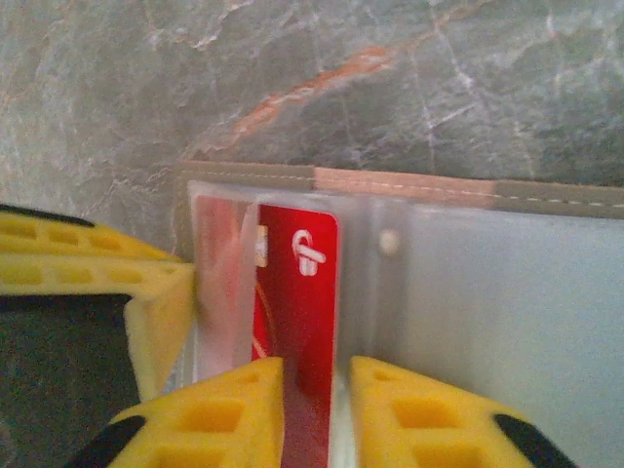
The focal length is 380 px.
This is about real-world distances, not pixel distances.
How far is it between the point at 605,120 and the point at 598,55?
0.01 m

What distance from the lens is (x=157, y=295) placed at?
0.10 metres

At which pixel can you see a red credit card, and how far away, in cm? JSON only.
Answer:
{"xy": [296, 292], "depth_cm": 9.5}

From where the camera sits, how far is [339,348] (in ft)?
0.30

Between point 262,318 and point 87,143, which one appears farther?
point 87,143

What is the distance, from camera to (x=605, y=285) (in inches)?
2.50

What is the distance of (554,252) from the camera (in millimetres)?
67

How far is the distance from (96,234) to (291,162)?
69 mm

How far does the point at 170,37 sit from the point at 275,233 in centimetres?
8.0

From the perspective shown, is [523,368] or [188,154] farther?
[188,154]

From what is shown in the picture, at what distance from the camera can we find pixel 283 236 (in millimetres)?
96

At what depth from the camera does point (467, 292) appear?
3.01 inches

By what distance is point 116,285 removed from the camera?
0.10 meters

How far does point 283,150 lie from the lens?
0.345 feet

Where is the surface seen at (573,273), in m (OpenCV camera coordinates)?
(0.045, 0.007, 0.066)

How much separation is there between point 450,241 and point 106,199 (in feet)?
0.50

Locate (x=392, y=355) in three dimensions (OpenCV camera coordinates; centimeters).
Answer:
(1.8, 2.9, 8.8)

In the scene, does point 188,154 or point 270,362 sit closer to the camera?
point 270,362
